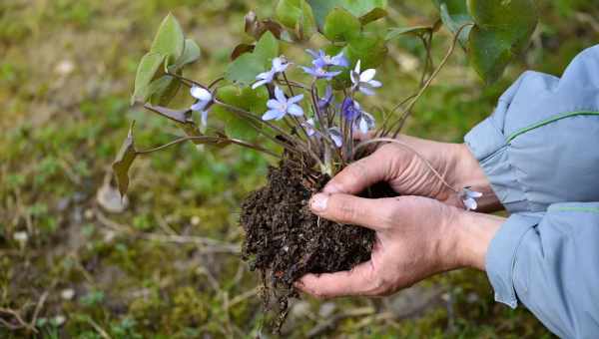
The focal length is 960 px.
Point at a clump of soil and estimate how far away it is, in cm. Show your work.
Location: (295, 234)
Opposite edges: (269, 170), (312, 272)
Apparent span = √((312 − 269)² + (272 − 170)²) = 111 px
Actual span ≈ 9.0 cm
Depth = focal length × actual span / apparent span = 960 × 9.0 / 111 = 77.8 cm
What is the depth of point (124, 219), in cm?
105.7
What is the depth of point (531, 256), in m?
0.703
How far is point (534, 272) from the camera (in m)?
0.701
